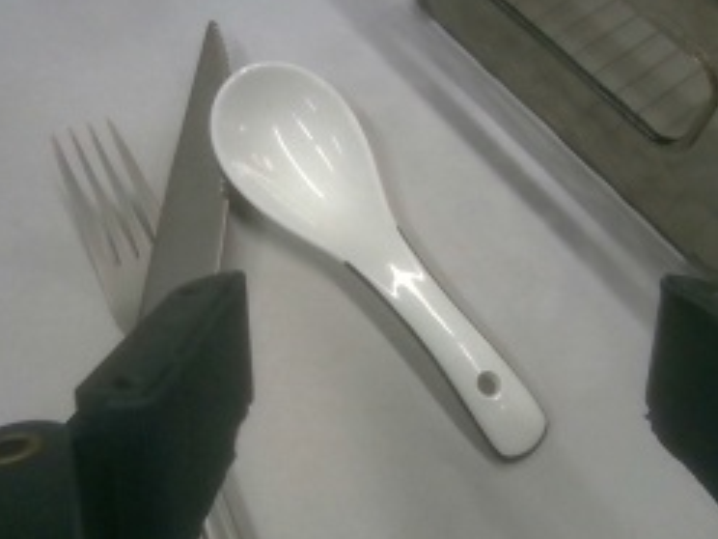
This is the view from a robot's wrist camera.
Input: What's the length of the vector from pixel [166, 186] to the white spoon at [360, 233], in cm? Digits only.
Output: 5.9
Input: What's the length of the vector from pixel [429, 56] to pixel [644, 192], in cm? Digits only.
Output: 8.8
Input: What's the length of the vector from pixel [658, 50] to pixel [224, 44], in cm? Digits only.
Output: 15.2
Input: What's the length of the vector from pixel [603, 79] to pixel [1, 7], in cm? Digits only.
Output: 22.0
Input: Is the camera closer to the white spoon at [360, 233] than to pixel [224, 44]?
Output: Yes.
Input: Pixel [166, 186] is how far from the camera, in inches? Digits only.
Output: 7.5
